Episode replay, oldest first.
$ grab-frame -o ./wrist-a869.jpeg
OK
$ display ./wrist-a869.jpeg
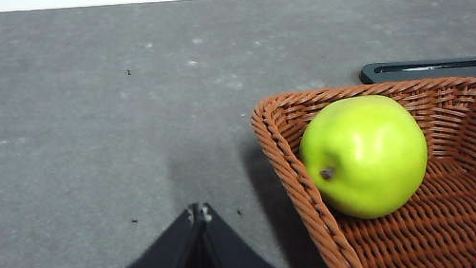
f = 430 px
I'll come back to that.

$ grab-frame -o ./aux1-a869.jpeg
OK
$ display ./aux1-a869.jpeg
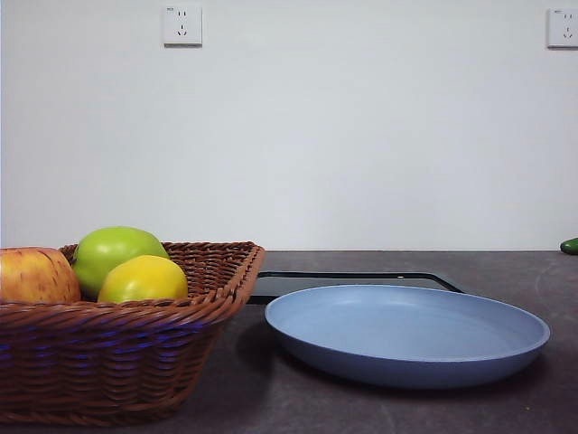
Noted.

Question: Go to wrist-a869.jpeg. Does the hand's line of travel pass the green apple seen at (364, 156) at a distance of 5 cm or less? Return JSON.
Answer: {"estimate": false}

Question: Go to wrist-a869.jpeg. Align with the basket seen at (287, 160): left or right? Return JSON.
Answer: {"estimate": "right"}

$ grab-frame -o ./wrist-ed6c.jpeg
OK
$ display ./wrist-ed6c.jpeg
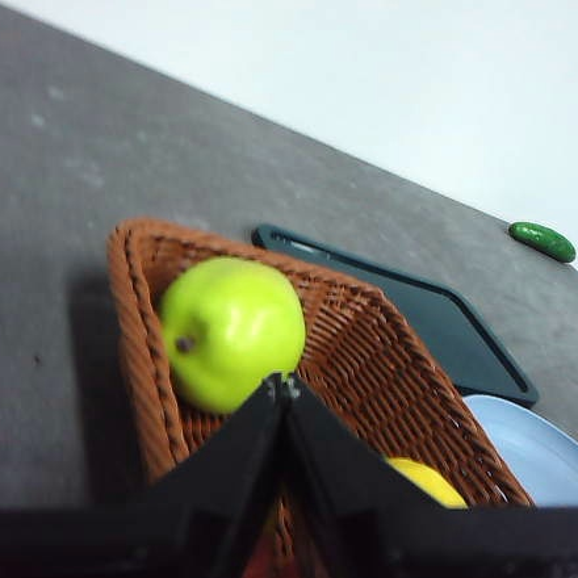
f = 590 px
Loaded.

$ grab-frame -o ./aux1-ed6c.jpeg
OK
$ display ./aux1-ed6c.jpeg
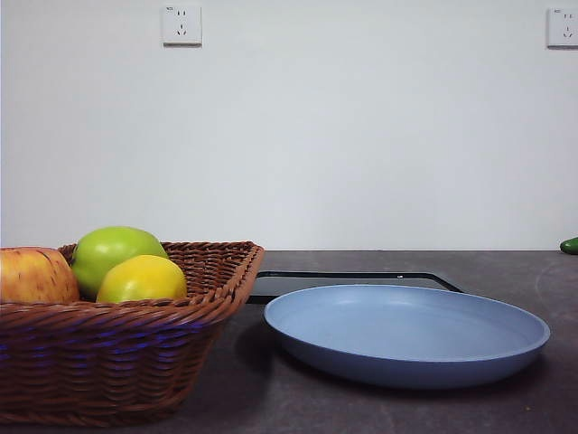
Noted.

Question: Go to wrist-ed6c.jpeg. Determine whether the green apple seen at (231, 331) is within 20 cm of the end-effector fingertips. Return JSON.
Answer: {"estimate": true}

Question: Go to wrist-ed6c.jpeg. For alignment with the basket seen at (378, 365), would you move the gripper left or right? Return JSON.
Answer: {"estimate": "right"}

